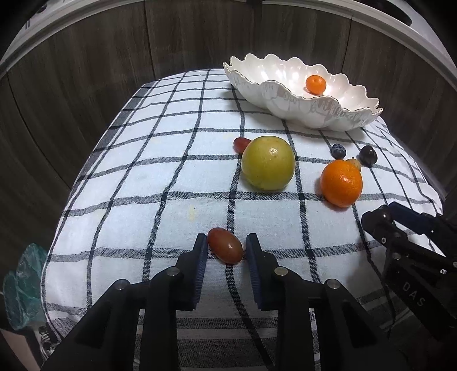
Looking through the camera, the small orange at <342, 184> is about 12.7 centimeters away.
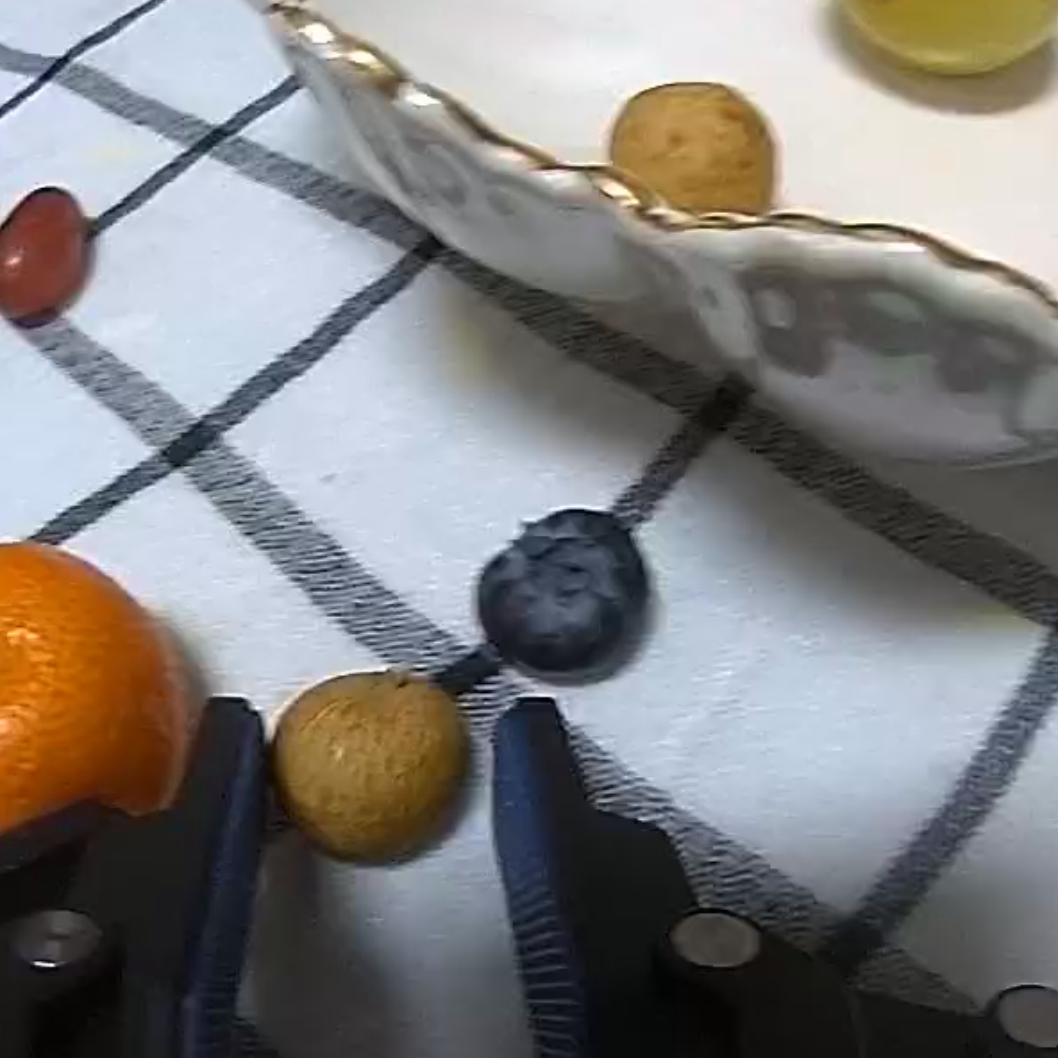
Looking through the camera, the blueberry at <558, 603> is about 12.9 centimeters away.
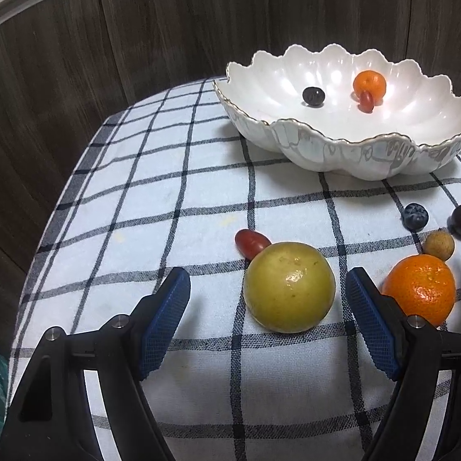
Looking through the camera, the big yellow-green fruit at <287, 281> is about 11.1 centimeters away.
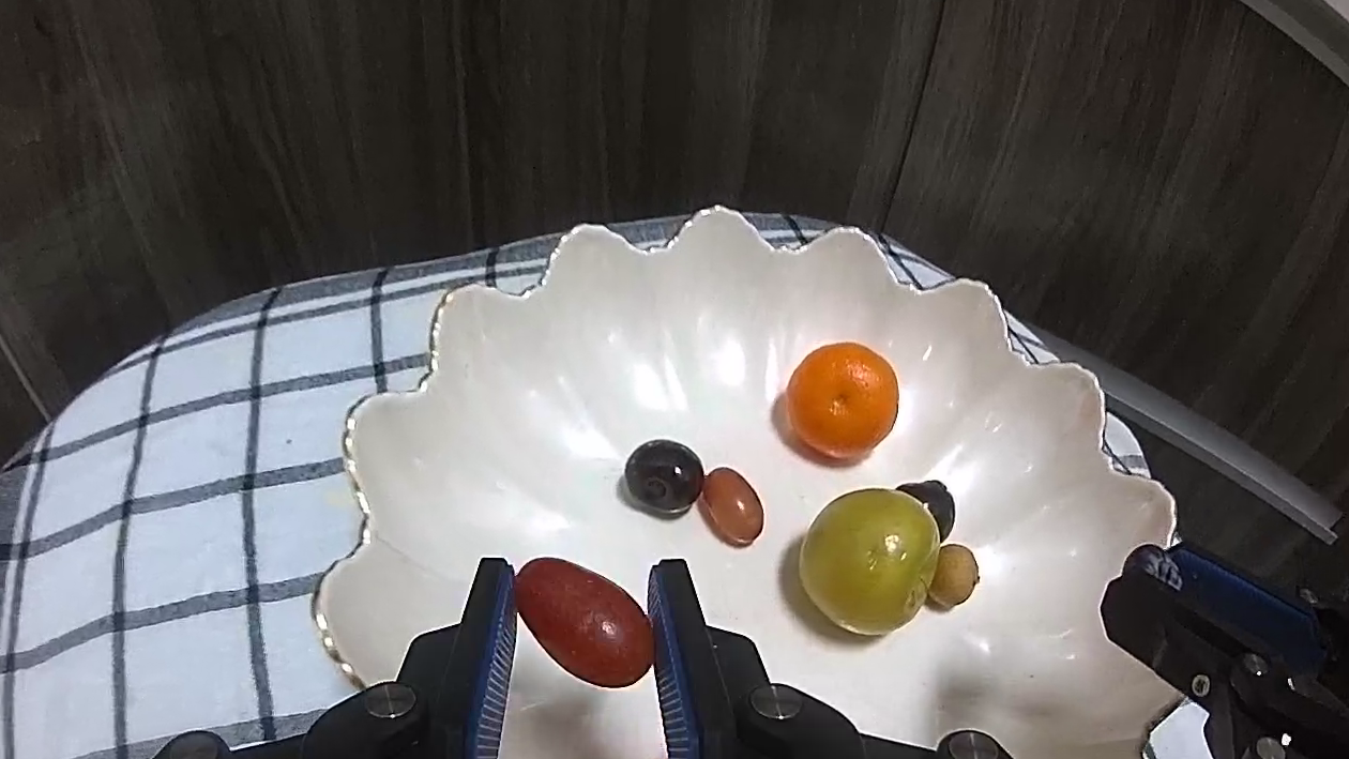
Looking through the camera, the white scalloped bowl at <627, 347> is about 26.6 centimeters away.
